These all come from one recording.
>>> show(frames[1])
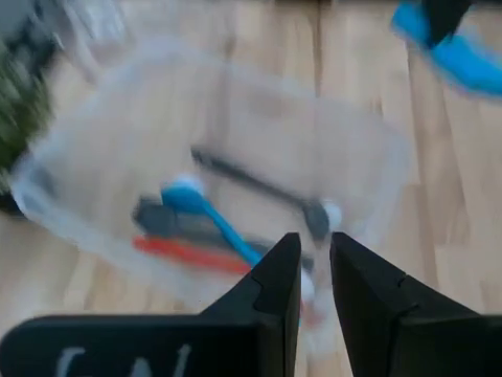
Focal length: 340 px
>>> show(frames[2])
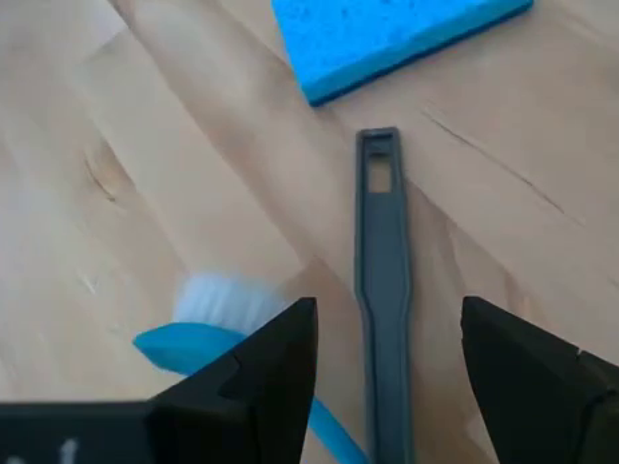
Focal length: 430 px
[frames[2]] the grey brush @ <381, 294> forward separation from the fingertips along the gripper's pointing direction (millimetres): 42
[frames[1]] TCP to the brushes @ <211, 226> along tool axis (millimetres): 245
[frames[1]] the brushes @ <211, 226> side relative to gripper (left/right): left
